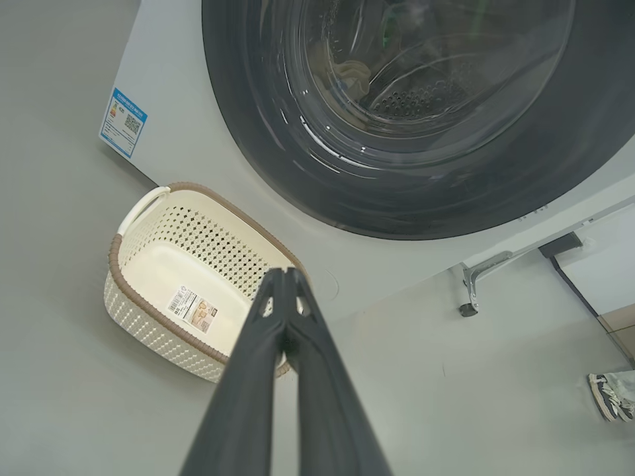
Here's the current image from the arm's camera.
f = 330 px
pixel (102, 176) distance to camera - 54.7 cm
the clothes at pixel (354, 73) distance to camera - 44.0 cm
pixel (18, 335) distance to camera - 35.9 cm
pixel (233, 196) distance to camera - 55.3 cm
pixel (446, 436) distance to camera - 83.0 cm
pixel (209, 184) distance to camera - 55.2 cm
